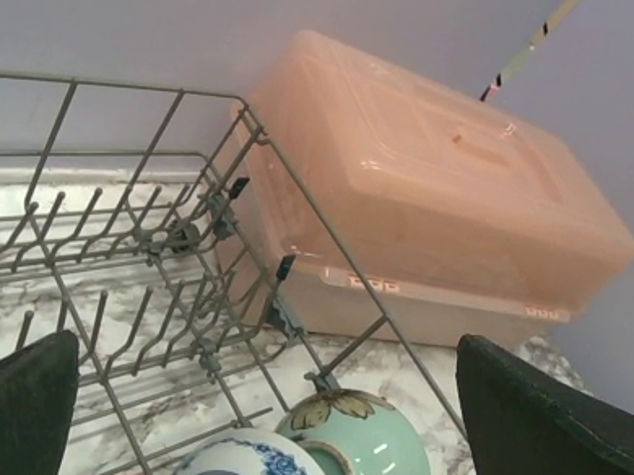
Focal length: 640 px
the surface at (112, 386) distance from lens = 0.476 metres
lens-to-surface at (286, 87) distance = 0.562 metres
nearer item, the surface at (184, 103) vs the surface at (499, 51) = The surface at (184, 103)
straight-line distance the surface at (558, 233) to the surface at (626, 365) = 0.358 metres
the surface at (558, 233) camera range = 0.613 metres
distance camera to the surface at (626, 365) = 0.861 metres
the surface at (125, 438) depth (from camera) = 0.453 metres
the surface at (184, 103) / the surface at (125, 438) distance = 0.302 metres
